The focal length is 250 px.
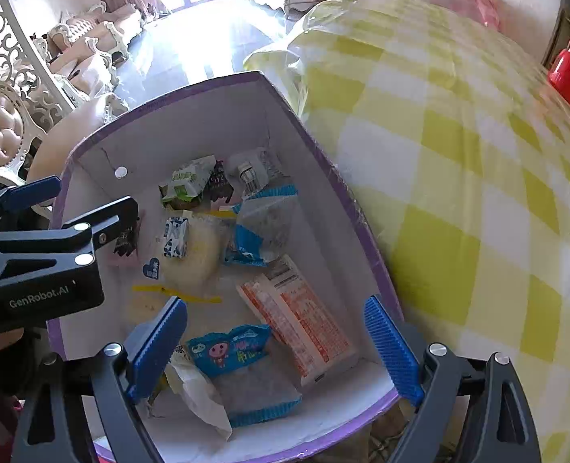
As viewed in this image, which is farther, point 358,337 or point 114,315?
point 114,315

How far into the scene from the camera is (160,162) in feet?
0.939

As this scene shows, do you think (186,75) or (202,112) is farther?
(186,75)

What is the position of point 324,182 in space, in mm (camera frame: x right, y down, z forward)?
(30, -37, 186)

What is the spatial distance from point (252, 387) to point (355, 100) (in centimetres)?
24.9

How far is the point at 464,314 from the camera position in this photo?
0.110 metres

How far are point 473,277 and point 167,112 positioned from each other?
323mm

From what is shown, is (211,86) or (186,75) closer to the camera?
(211,86)

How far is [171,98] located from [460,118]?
303 mm

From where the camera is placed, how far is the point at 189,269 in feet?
0.706

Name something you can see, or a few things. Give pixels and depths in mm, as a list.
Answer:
- purple-rimmed box (315, 159): 188 mm
- table (456, 167): 151 mm
- blue cartoon packet (231, 352): 172 mm
- orange-printed packet (299, 320): 183 mm
- white wrapper (199, 392): 139 mm

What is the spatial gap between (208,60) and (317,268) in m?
2.227

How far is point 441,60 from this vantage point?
0.231 meters

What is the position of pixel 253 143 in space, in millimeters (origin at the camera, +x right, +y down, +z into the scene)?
(-41, -117, 314)

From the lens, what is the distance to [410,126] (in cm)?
16.9

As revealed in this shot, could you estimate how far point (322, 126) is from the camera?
0.580 ft

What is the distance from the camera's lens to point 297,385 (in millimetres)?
172

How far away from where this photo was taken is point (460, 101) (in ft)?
0.616
